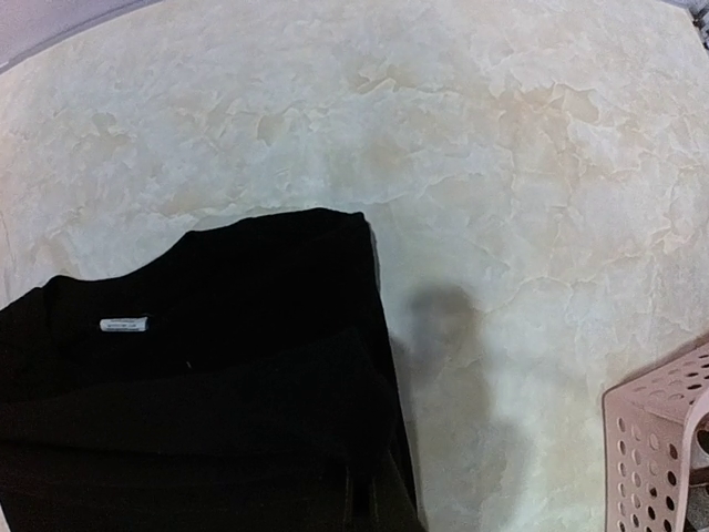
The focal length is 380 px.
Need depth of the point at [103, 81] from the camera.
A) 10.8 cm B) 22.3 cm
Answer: B
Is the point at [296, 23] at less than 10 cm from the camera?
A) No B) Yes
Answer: A
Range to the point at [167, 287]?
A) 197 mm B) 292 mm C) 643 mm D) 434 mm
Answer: A
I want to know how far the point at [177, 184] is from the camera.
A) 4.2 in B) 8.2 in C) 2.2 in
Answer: B
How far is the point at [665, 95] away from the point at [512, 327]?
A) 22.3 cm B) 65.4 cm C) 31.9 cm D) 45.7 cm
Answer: A
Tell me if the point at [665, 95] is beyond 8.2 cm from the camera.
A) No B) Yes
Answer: B
